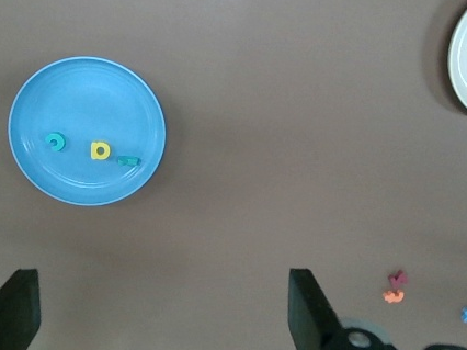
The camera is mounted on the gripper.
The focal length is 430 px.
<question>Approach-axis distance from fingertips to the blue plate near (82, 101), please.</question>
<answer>The blue plate near (82, 101) is 39.5 cm ahead.</answer>
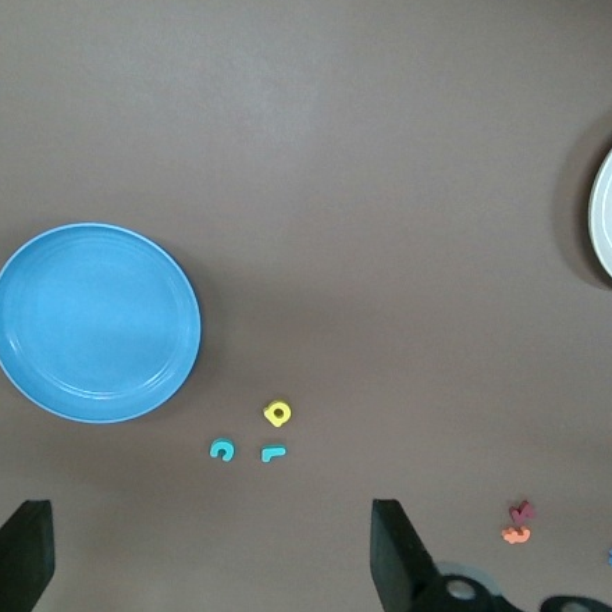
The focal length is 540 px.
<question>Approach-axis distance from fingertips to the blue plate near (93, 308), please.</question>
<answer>The blue plate near (93, 308) is 36.5 cm ahead.</answer>
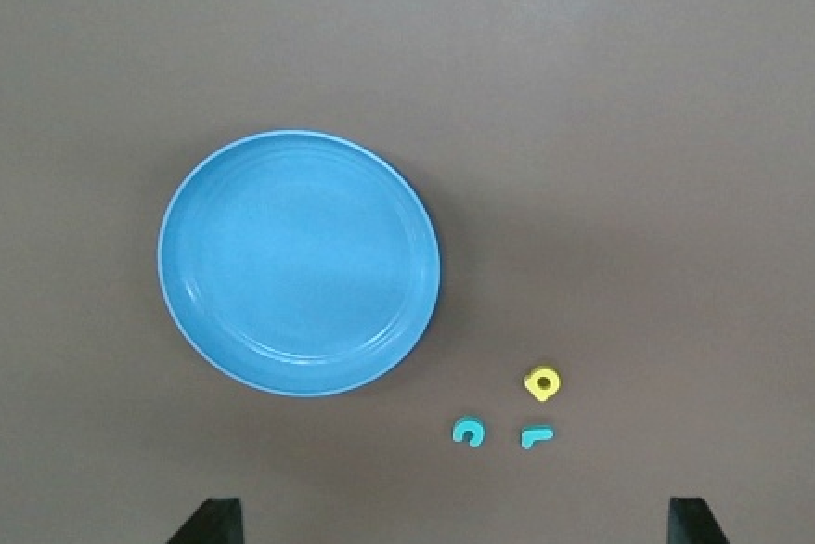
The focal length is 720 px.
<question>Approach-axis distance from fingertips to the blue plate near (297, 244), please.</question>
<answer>The blue plate near (297, 244) is 36.7 cm ahead.</answer>
